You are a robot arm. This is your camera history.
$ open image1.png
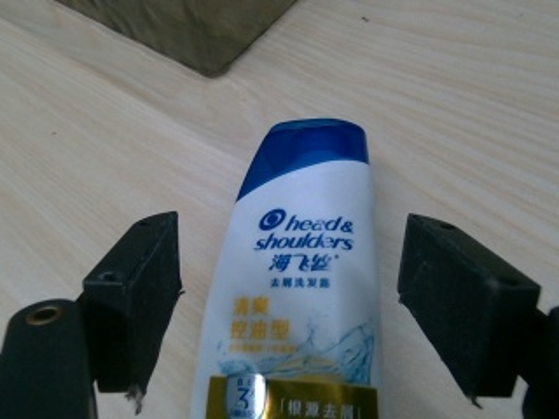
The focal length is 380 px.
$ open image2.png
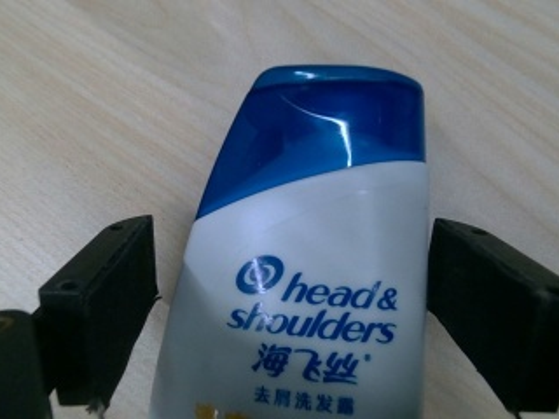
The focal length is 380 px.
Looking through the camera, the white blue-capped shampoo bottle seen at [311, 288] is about 2.8 inches away.
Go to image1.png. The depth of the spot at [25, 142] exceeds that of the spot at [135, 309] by 5.1 inches.
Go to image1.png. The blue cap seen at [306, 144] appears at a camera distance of 5.8 inches.
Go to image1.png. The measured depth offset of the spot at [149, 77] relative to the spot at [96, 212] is 1.6 inches.
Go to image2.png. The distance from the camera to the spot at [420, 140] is 3.5 inches.
